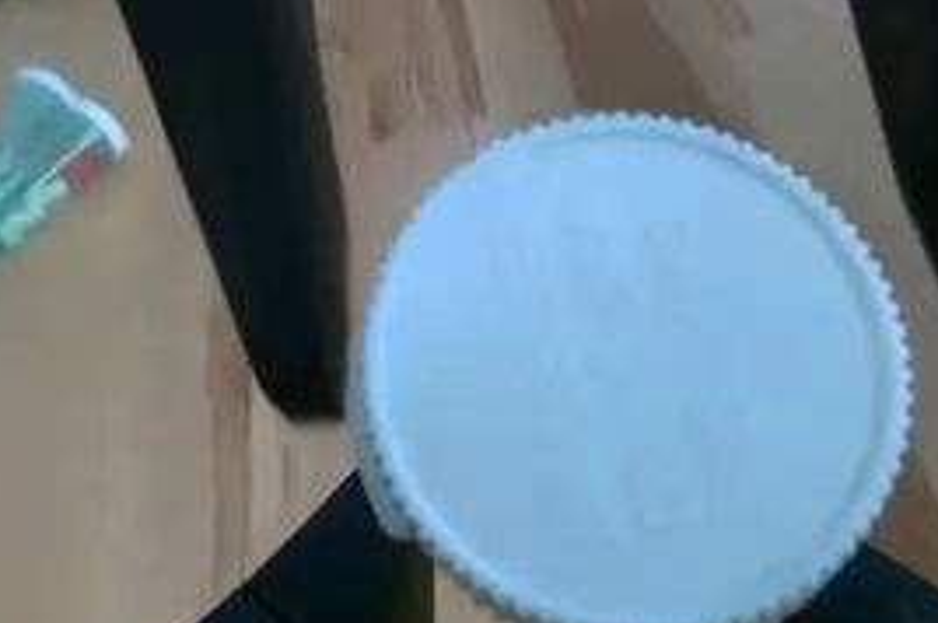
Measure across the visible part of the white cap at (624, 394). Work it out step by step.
True span ≈ 3.2 cm
Edges: (475, 594), (792, 171)
Span in the image = √((792 - 475)² + (594 - 171)²) = 529 px
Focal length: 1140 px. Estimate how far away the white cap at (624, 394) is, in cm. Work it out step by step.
Distance from the camera = focal length × true span / span in the image = 1140 × 3.2 / 529 = 6.9 cm
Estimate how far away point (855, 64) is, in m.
0.381
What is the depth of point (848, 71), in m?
0.379
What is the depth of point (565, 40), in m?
0.426
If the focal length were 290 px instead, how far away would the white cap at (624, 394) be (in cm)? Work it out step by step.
Distance from the camera = focal length × true span / span in the image = 290 × 3.2 / 529 = 1.8 cm
